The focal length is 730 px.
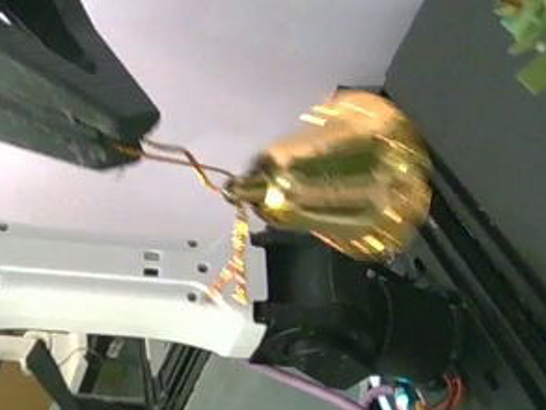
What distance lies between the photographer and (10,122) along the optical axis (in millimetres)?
135

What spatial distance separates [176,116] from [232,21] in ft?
0.362

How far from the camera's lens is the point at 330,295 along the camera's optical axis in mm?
424

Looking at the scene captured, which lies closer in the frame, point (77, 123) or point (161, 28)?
point (77, 123)

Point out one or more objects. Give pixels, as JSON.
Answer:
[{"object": "gold bell ornament", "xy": [343, 179]}]

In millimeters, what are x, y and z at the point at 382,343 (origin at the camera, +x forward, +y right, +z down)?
(451, 65, 84)

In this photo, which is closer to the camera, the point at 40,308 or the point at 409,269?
the point at 40,308

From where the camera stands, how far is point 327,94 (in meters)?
0.740

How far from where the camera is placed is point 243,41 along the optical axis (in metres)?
0.686

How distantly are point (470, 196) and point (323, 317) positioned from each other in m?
0.167

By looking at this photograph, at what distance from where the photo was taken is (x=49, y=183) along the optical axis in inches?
28.96

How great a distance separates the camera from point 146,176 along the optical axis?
2.475 ft

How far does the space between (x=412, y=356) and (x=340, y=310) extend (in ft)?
0.238

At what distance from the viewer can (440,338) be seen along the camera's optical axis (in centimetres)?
46.9

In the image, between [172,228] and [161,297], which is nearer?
[161,297]

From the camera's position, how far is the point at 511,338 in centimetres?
45.1

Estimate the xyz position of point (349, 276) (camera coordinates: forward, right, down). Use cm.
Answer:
(44.0, 4.4, 4.3)

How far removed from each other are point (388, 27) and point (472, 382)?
366mm
